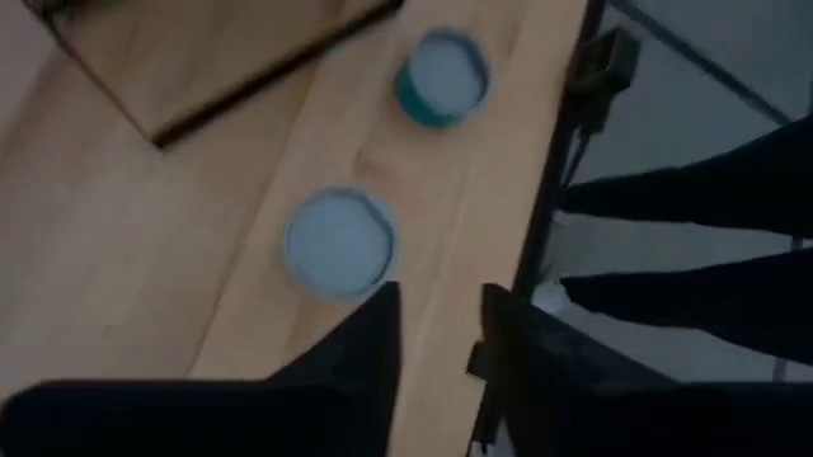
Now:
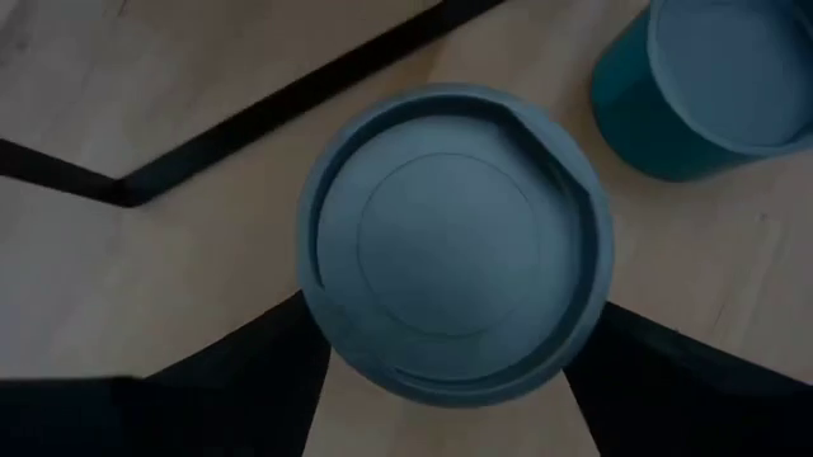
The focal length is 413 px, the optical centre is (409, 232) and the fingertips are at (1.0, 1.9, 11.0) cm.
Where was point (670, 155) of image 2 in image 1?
[429, 116]
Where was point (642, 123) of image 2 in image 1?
[415, 103]
